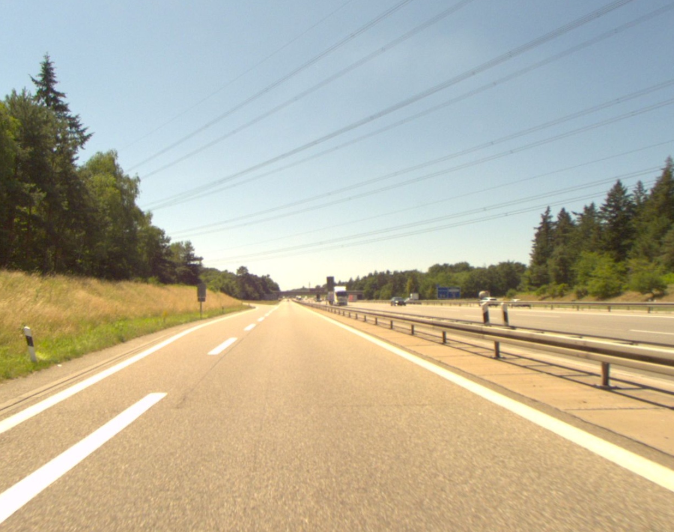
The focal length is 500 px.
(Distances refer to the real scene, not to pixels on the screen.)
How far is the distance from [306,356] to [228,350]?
3.34m

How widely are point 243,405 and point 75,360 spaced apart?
7.60 m

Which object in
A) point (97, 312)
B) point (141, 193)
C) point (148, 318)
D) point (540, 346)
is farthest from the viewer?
point (141, 193)

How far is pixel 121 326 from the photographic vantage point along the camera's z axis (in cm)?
2192

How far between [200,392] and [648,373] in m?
6.73

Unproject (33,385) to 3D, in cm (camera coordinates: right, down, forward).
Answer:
(-625, 243, 918)

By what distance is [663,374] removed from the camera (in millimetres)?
6656

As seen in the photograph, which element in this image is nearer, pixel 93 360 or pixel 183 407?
pixel 183 407

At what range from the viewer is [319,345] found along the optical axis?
17127 mm

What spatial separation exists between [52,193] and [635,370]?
1423 inches

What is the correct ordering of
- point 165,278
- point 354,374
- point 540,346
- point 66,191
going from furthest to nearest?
point 165,278 → point 66,191 → point 354,374 → point 540,346

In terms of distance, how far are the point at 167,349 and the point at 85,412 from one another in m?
9.83

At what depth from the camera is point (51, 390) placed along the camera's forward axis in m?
8.86

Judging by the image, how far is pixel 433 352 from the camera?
1437 cm

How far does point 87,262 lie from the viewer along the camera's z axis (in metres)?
46.6

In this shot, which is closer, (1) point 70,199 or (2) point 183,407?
(2) point 183,407

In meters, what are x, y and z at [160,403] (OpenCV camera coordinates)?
(-2.98, 2.29, 7.78)

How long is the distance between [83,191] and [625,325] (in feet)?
125

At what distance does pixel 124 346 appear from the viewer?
17380 millimetres

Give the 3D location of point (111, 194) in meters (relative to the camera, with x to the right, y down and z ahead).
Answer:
(-23.25, -7.30, 48.32)

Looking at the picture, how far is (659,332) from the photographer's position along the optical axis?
1989cm

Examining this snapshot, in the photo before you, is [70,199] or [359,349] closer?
[359,349]

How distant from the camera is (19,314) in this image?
50.6 ft
